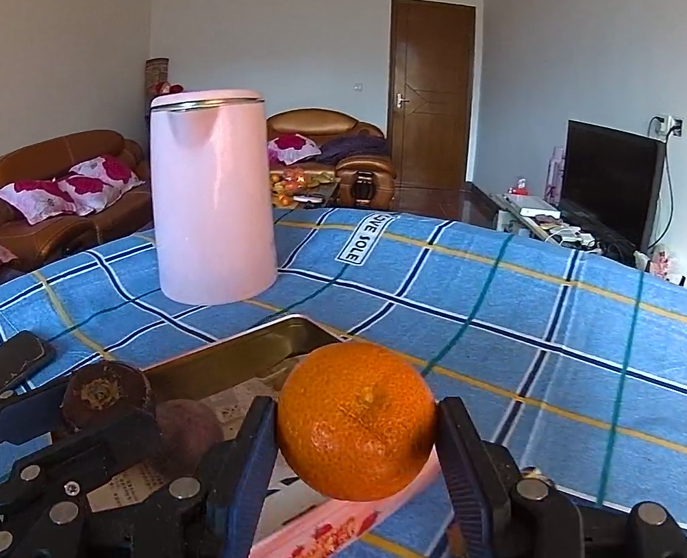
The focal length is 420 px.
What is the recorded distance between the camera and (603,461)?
22.4 centimetres

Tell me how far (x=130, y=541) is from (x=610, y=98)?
2.343m

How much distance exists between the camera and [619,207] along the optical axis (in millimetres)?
1455

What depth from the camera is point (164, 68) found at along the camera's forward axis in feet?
12.534

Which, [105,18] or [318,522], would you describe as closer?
[318,522]

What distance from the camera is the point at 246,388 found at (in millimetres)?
298

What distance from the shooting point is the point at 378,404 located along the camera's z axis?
0.104 meters

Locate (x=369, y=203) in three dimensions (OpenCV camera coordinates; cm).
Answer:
(20.6, -60.8, 333.1)

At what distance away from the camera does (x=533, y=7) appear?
2454 mm

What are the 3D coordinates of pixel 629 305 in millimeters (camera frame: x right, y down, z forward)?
(279, 23, 343)

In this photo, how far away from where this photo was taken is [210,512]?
2.76 inches

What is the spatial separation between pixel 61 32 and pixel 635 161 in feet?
13.337

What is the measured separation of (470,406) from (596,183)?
1.787m

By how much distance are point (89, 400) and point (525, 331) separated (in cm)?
34.9

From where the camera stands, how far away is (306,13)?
144.25 inches

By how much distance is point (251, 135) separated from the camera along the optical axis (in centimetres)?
39.2

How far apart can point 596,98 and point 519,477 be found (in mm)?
2399

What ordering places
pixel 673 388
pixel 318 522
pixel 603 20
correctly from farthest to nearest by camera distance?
1. pixel 603 20
2. pixel 673 388
3. pixel 318 522

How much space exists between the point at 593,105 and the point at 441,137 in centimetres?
248.5

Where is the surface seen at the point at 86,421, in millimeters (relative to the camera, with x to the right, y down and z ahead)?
(-90, 48, 121)

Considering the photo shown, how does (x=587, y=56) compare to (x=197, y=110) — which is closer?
(x=197, y=110)

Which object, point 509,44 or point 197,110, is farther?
point 509,44

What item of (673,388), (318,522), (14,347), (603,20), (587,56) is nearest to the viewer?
(318,522)
